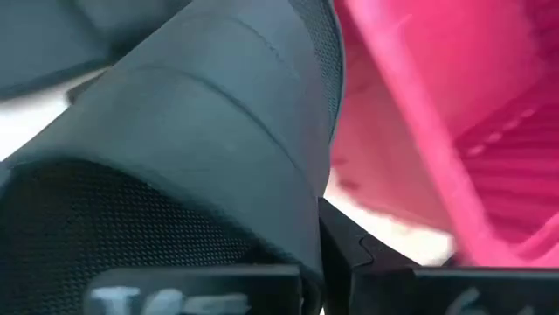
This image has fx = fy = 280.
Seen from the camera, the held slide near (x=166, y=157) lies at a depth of 2 inches.
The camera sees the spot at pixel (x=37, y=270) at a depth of 3 inches.
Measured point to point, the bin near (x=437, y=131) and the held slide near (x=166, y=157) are 6 inches apart.
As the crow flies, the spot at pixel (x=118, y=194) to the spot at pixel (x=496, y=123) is 17 inches.
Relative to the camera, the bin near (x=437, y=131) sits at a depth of 6 inches.
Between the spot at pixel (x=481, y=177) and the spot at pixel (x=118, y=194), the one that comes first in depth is the spot at pixel (x=118, y=194).
